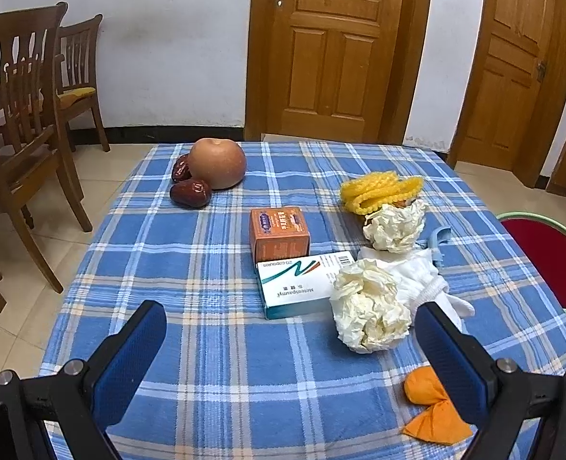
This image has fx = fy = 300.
the point at (439, 24) depth from viewpoint (cm) ... 119
the point at (57, 307) depth from viewpoint (cm) ... 79
the point at (180, 86) depth from viewpoint (cm) ... 155
